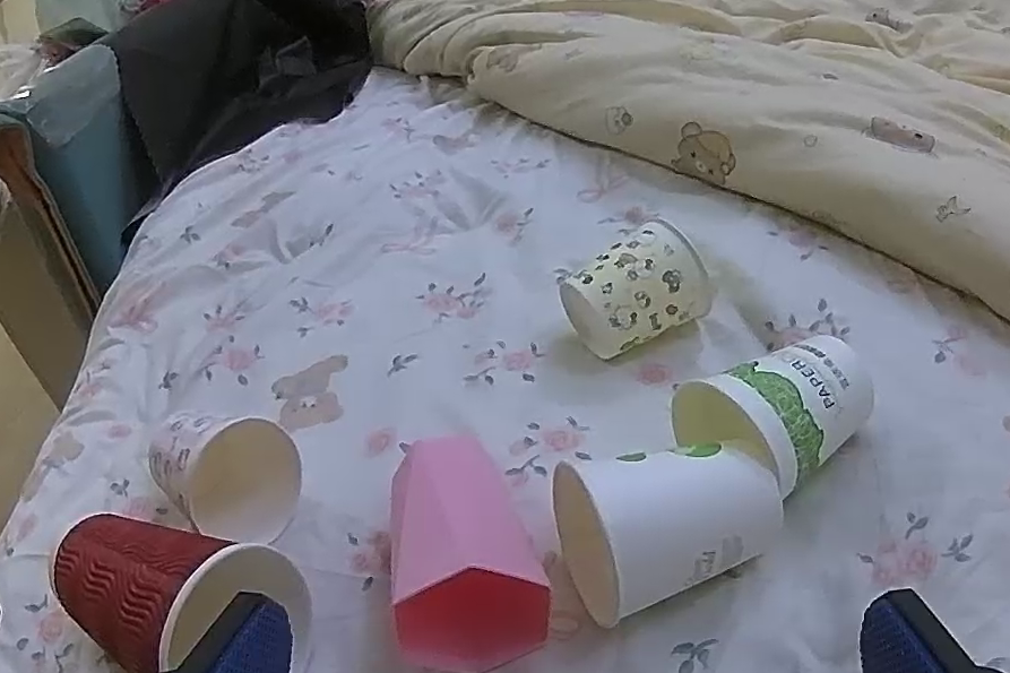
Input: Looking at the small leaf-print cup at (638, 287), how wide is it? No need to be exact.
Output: About 86mm
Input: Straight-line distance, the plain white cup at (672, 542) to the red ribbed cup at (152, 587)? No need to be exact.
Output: About 206mm
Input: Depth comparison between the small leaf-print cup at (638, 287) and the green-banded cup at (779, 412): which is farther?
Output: The small leaf-print cup
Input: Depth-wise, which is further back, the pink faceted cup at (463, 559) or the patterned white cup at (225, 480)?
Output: The patterned white cup
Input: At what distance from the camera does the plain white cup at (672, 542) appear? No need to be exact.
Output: About 260mm
